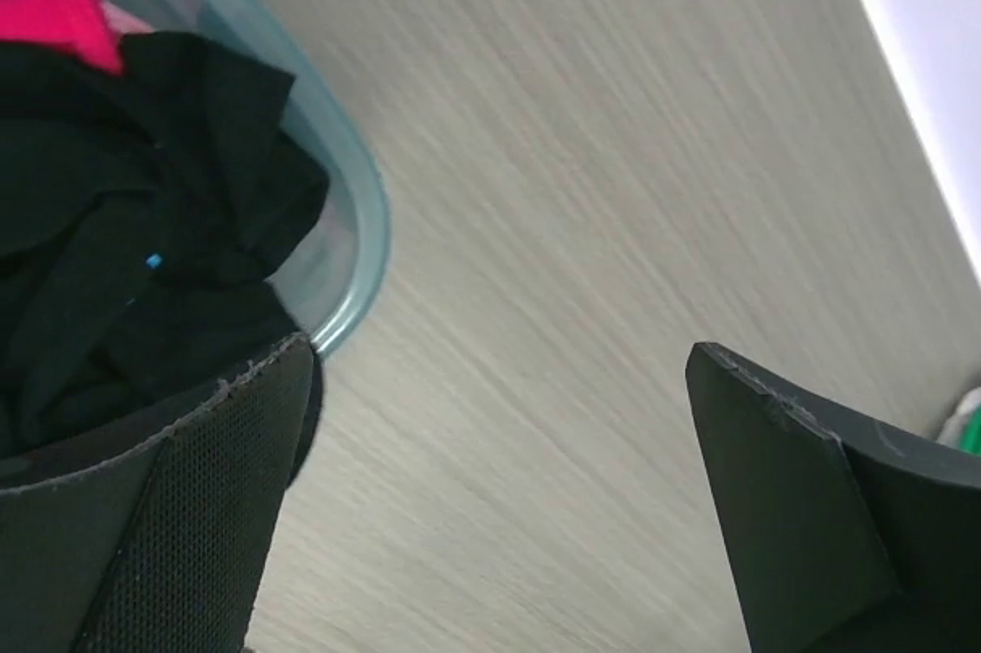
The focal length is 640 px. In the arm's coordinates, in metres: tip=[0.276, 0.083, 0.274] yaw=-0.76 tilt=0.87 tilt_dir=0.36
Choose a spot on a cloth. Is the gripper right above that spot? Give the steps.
Cloth: pixel (155, 191)
Where the gripper would land: (317, 256)
Offset right in the image ~ -0.075 m
Offset up in the image ~ 0.036 m
Image right, in the arm's axes = (cos(yaw), sin(yaw)) = (cos(-0.76), sin(-0.76)) = (0.725, -0.689)
Image up, in the arm's axes = (-sin(yaw), cos(yaw)) = (0.689, 0.725)
Move = offset right * image right + offset up * image up = -0.075 * (0.725, -0.689) + 0.036 * (0.689, 0.725) = (-0.030, 0.078) m
New position = tip + move = (0.276, 0.083) + (-0.030, 0.078) = (0.246, 0.161) m
Length of the move = sqrt((-0.030)**2 + 0.078**2) = 0.084 m
Lined up (within 0.02 m)? 0.084 >= 0.02, so no
